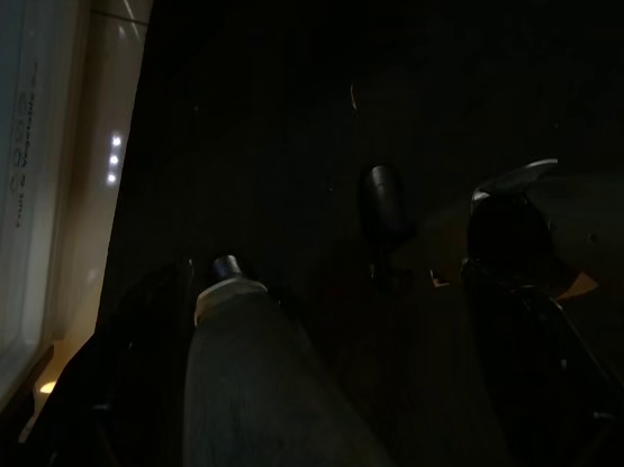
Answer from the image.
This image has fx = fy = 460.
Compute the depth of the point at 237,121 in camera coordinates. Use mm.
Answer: 622 millimetres.
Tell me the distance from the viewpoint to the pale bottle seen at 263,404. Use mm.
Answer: 157 millimetres.
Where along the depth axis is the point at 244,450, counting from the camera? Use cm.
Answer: 14.1 centimetres.
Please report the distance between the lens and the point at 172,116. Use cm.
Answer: 59.9 centimetres.
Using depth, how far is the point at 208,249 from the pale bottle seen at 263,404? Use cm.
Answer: 49.0 centimetres.
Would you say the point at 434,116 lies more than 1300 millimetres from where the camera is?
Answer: No.
